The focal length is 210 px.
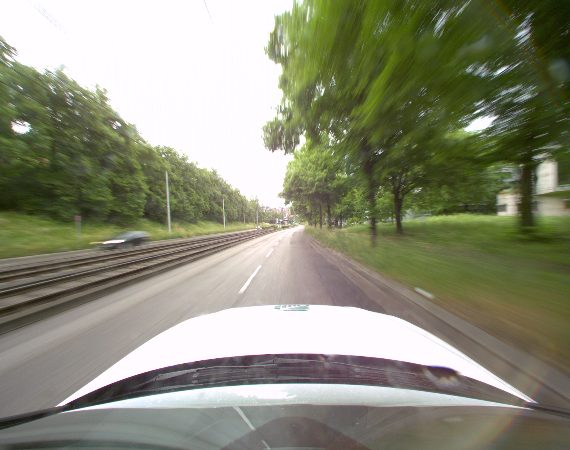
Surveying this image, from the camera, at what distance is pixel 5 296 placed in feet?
16.4

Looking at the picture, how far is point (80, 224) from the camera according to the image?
874 inches

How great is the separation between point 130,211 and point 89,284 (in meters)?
26.9

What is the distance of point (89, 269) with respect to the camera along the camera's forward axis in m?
8.35

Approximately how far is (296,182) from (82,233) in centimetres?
2242

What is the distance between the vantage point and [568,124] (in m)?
2.40

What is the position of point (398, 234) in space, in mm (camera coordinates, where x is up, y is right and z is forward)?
(-976, 9663, 18793)

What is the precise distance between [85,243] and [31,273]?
14.6 meters

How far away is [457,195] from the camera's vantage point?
51.2 feet

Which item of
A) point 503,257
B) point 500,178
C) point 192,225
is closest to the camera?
point 503,257

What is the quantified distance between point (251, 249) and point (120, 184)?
79.9 ft

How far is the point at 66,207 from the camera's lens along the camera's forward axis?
21752mm

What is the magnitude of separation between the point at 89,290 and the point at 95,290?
889 millimetres

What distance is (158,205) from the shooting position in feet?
117

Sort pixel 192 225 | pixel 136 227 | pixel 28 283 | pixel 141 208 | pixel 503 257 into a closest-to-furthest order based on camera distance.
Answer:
pixel 503 257 → pixel 28 283 → pixel 141 208 → pixel 136 227 → pixel 192 225

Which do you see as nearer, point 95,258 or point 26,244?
point 95,258

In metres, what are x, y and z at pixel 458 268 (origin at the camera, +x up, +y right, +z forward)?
(-0.83, 3.17, 3.99)

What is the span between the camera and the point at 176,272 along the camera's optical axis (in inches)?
298

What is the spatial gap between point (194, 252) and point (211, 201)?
171ft

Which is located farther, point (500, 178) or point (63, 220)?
point (63, 220)

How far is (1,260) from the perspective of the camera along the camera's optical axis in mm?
13547

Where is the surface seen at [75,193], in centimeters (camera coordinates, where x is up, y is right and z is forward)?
(316, -2234, 2227)

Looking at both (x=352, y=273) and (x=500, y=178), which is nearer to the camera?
(x=352, y=273)
